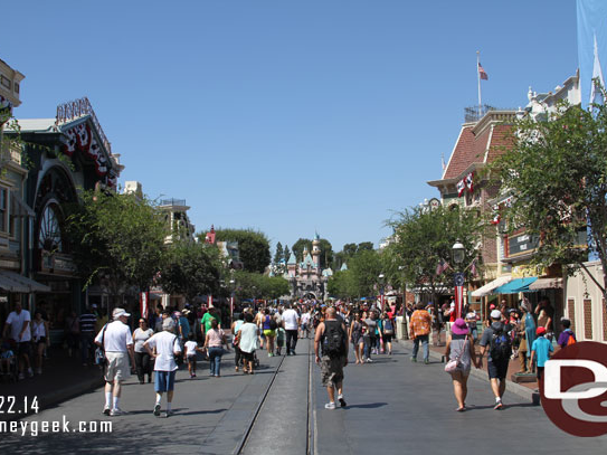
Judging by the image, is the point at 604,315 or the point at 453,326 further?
the point at 604,315

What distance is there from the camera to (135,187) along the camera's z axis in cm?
4751

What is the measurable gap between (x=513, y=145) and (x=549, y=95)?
540 inches

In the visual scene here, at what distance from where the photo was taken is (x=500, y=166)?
1396 centimetres

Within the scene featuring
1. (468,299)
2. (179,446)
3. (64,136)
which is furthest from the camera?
(468,299)

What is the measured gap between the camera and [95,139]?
33.6 metres

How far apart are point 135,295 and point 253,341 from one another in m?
23.4

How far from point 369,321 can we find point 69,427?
1348 centimetres

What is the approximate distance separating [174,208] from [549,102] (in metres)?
43.3

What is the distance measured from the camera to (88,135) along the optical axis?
1295 inches

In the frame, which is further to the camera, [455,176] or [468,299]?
[455,176]

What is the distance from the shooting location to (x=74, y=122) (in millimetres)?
30929

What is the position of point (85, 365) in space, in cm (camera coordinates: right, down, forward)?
(-653, 412, 2163)

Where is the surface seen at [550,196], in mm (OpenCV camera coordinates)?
(4505, -571, 13139)

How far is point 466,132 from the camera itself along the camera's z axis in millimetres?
52017

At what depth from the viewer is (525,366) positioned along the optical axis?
18181 mm

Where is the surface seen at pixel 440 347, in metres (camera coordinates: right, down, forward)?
(5.59, 4.86, 29.31)

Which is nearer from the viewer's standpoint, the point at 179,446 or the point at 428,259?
the point at 179,446

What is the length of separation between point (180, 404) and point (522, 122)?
8355 millimetres

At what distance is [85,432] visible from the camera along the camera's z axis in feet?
35.0

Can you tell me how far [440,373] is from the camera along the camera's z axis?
19.3 meters

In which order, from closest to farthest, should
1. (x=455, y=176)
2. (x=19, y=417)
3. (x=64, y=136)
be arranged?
(x=19, y=417), (x=64, y=136), (x=455, y=176)

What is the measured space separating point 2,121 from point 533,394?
11141mm
